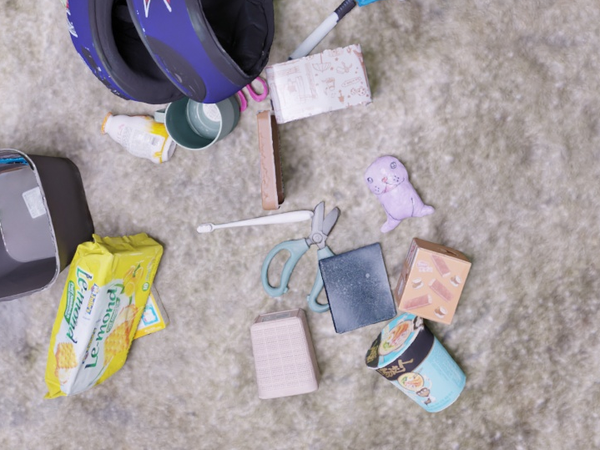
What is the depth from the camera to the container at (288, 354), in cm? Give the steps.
Edges: (279, 311), (291, 396)
Real size across the line of sight ≈ 12.9 cm
Size in pixels = sqrt((291 - 279)^2 + (396 - 311)^2) = 86 px
Focal length ≈ 770 px
Distance = focal length * real size / size in pixels = 770 * 12.9 / 86 = 115.5 cm
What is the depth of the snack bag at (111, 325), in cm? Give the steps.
Edges: (122, 236), (74, 394)
Real size across the line of sight ≈ 24.0 cm
Size in pixels = sqrt((122 - 74)^2 + (394 - 236)^2) = 165 px
Distance = focal length * real size / size in pixels = 770 * 24.0 / 165 = 112.0 cm
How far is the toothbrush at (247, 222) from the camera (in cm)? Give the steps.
Edges: (196, 229), (312, 214)
Real size across the line of sight ≈ 17.7 cm
Size in pixels = sqrt((312 - 196)^2 + (229 - 214)^2) = 117 px
Distance = focal length * real size / size in pixels = 770 * 17.7 / 117 = 116.5 cm
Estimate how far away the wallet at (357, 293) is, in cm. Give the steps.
Edges: (348, 251), (367, 325)
Real size across the line of sight ≈ 11.5 cm
Size in pixels = sqrt((367 - 348)^2 + (325 - 251)^2) = 76 px
Distance = focal length * real size / size in pixels = 770 * 11.5 / 76 = 116.5 cm
